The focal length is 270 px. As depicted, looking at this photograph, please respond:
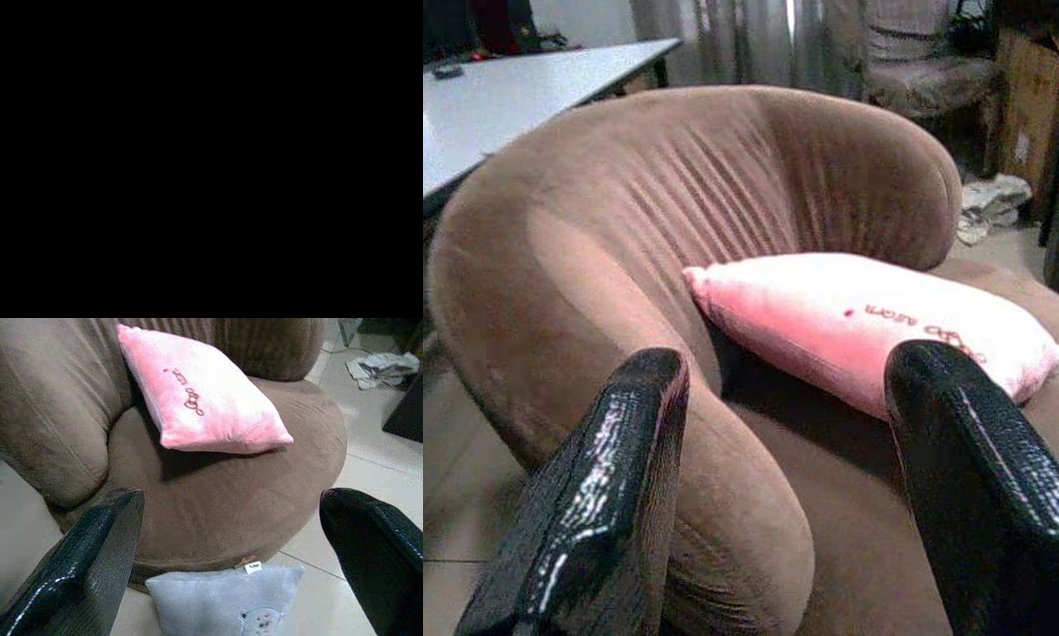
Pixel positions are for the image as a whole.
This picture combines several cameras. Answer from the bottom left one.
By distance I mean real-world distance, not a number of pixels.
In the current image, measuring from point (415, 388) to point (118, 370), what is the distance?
106.0 centimetres

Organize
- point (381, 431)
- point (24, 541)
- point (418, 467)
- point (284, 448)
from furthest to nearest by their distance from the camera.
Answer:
1. point (381, 431)
2. point (418, 467)
3. point (24, 541)
4. point (284, 448)

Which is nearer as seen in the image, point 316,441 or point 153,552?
point 153,552

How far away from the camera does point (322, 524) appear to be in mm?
103

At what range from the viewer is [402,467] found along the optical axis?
1046 mm

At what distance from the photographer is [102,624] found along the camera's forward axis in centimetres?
6.9

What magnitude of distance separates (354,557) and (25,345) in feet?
1.655

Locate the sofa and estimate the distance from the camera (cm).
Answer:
(218, 497), 49.6 cm

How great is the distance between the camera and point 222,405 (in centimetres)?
44.9

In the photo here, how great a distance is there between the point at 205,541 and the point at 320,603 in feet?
1.549

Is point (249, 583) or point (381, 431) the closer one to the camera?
point (249, 583)

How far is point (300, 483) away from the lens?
1.774 ft

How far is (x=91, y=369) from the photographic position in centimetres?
54.8

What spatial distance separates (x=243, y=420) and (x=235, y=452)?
0.240 ft

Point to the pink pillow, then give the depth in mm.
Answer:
(198, 398), 440 mm

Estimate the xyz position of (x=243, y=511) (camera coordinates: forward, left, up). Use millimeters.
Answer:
(491, -61, -67)

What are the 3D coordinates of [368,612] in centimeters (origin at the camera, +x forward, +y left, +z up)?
(7.7, -4.6, -4.0)

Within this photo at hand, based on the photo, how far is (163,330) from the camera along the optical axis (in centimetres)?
66.2

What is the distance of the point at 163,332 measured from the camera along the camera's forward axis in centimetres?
66.2
